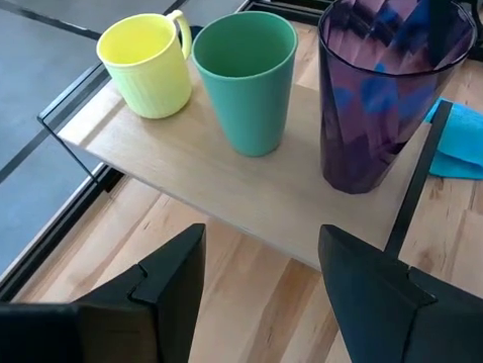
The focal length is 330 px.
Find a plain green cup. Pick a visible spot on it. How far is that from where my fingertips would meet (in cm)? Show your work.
Where the fingertips would meet: pixel (269, 241), depth ≈ 11.0 cm
Plain green cup: pixel (247, 85), depth ≈ 24.9 cm
Forward = object depth - fingertip depth = 24.9 - 11.0 = 13.9 cm
Right of the fingertips ≈ -0.4 cm
Down from the fingertips ≈ -9.4 cm
Straight-line distance = sqrt(forward^2 + right^2 + down^2) = sqrt(13.9^2 + (-0.4)^2 + (-9.4)^2) = 16.8 cm
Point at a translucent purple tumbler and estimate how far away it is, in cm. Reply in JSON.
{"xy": [383, 100], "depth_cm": 20.2}
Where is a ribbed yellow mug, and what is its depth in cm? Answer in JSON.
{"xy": [148, 65], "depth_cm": 32.8}
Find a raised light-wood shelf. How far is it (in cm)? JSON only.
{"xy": [215, 191], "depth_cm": 34.1}
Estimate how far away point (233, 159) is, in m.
0.357
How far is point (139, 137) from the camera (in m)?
0.392
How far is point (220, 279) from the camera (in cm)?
44.0
